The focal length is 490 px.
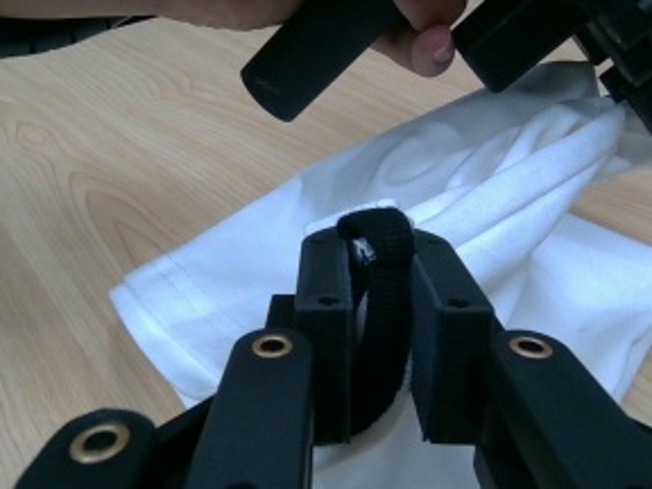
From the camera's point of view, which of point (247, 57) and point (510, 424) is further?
point (247, 57)

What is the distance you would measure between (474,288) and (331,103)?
30.5cm

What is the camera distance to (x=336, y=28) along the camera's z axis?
14.8cm

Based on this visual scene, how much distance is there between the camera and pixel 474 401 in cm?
7.6

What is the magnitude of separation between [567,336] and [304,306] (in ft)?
0.514

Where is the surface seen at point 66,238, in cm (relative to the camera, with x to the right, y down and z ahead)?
(-13.6, -0.3, 25.6)

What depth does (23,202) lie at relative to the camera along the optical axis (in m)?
0.283

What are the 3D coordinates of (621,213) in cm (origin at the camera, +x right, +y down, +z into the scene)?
(15.4, -1.6, 25.5)

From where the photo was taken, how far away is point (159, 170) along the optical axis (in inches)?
11.92

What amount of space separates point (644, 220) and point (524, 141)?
0.491 ft

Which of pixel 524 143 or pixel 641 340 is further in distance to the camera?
pixel 641 340

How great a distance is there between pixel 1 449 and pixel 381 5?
0.194 m

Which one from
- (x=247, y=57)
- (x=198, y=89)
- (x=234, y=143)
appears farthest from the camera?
(x=247, y=57)

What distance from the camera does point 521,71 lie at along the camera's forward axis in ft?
0.472

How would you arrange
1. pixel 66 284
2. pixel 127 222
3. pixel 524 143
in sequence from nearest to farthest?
pixel 524 143 < pixel 66 284 < pixel 127 222

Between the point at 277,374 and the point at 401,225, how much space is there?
0.047 m

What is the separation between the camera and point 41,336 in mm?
208

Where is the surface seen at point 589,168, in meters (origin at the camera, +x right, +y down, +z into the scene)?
(0.080, -0.023, 0.149)

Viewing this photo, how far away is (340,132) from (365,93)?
0.061 meters

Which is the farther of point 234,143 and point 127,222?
point 234,143

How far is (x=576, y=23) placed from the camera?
134 mm

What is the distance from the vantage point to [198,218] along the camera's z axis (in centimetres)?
26.5

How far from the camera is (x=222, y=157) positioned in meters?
0.310
